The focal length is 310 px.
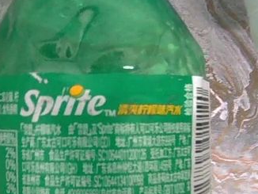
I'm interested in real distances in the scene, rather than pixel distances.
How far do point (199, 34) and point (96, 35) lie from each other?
0.270 feet

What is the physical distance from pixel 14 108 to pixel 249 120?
0.368 ft

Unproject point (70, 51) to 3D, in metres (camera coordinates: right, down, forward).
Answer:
(-0.012, -0.009, 0.061)

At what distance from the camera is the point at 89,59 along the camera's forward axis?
2.39 inches

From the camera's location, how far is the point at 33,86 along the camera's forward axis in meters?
0.059

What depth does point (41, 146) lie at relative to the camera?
0.194ft

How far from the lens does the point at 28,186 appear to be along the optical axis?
60mm

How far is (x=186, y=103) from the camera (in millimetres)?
68

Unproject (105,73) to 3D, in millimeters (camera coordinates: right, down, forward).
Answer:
(-5, -5, 60)

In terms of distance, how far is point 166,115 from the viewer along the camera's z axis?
6.5cm

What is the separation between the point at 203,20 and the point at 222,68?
2.2cm

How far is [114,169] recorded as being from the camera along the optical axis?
0.198ft

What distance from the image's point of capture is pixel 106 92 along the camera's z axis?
60 millimetres

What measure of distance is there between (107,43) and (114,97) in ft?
0.037

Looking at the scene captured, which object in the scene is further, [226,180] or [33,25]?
[226,180]

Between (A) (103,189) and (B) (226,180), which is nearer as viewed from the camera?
(A) (103,189)

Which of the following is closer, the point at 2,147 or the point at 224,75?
the point at 2,147
